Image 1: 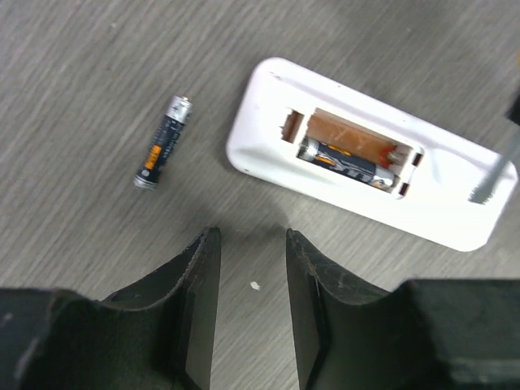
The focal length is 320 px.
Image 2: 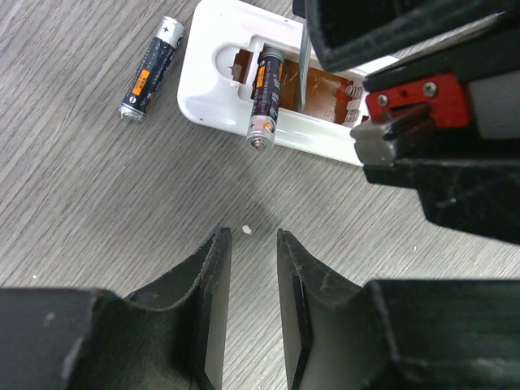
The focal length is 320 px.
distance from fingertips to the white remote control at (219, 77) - 0.071m.
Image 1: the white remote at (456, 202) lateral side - Right.
